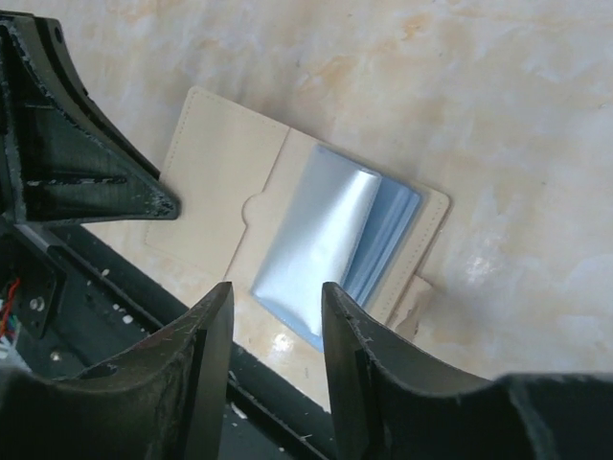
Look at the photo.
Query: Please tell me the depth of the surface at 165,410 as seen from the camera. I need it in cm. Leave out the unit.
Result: 5.9
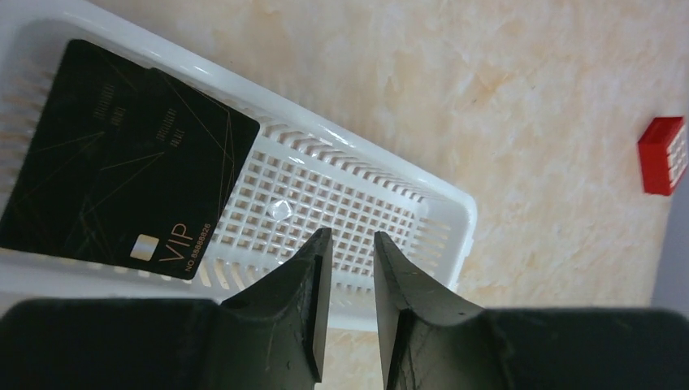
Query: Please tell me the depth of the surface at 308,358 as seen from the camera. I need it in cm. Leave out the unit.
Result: 8.9
